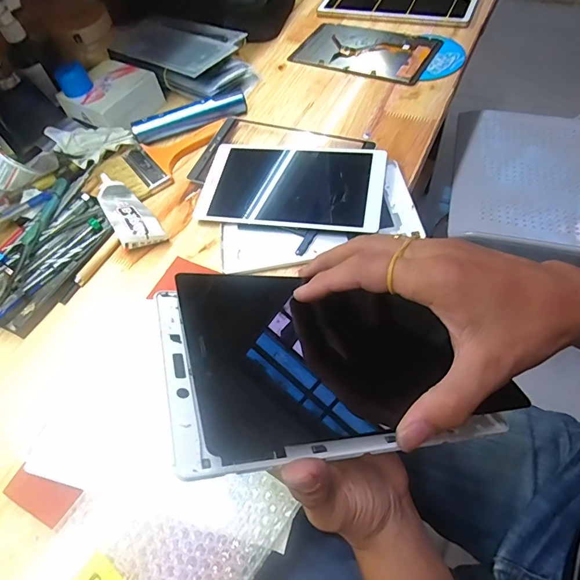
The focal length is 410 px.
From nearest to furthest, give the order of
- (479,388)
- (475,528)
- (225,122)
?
(479,388), (475,528), (225,122)

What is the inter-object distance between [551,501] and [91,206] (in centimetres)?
57.7

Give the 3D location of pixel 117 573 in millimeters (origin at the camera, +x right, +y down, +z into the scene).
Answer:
(-117, 192, 277)

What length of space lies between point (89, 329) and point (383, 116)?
430mm

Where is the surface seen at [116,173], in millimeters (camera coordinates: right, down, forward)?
(-214, -144, 504)

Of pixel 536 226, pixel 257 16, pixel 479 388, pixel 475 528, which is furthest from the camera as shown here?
pixel 536 226

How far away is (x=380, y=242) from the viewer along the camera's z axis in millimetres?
254

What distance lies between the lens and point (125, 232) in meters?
0.451

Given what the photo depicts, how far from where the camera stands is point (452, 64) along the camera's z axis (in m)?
0.557

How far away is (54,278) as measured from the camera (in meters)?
0.425

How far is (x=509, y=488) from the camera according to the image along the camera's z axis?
406mm

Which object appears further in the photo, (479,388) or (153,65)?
(153,65)

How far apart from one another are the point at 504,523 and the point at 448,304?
0.326 m

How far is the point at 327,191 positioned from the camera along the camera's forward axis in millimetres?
448

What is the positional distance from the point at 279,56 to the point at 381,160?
0.907 ft

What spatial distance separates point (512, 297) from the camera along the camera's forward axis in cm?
21.6

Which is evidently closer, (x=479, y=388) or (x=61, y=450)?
(x=479, y=388)

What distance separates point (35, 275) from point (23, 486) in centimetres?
21.0

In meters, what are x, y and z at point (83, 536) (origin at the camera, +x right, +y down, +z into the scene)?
(-0.148, 0.176, 0.291)

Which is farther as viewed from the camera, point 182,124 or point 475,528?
point 182,124

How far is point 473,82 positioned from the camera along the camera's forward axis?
1.552m

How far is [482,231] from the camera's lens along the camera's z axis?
0.753 metres
